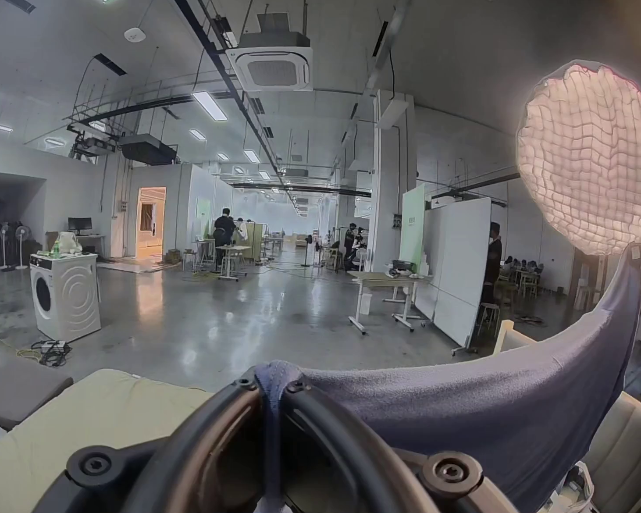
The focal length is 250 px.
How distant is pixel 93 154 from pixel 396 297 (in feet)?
29.375

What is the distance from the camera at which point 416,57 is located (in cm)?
393.5

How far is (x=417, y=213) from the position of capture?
13.177 feet

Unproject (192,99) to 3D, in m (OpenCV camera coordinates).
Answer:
(-2.325, -3.049, 3.701)

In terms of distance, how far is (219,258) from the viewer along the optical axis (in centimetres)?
588.2

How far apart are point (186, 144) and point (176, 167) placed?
0.879m

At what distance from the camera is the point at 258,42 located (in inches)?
83.62

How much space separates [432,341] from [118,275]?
20.059 ft

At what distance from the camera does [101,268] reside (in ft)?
14.951

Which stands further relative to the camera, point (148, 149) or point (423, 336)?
point (148, 149)

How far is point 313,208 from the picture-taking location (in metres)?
7.410

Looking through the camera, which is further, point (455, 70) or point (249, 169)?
point (249, 169)

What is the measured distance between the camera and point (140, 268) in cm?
501.2

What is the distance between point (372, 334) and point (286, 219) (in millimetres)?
5014

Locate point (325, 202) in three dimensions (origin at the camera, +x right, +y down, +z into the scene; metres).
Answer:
(0.158, -1.612, 7.407)

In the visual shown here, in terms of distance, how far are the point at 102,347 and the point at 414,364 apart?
308.3 cm

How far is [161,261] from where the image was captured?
612.5cm

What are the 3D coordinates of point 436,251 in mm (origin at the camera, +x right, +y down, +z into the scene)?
(1851, -90, 3718)

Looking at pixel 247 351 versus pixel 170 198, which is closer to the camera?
pixel 247 351

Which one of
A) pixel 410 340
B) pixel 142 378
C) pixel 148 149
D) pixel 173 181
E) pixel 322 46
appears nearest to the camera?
pixel 142 378

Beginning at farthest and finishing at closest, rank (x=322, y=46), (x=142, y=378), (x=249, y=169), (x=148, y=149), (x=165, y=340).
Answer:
(x=249, y=169), (x=148, y=149), (x=322, y=46), (x=165, y=340), (x=142, y=378)

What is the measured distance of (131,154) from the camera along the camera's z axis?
5.200 metres

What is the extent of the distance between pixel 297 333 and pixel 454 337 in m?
2.016
